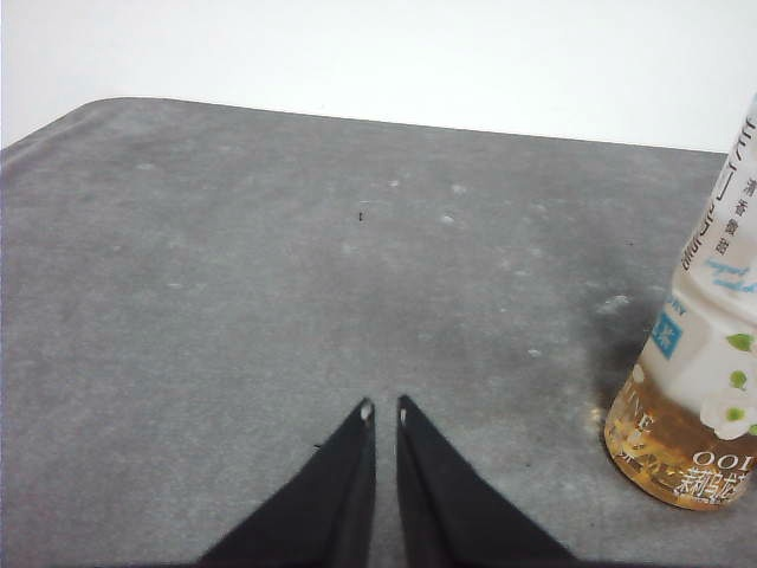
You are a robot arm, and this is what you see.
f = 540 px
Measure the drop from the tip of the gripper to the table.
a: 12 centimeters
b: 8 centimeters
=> a: 12 centimeters
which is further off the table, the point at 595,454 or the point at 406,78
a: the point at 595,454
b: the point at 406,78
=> b: the point at 406,78
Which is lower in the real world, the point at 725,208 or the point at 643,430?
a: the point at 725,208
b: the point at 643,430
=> b: the point at 643,430
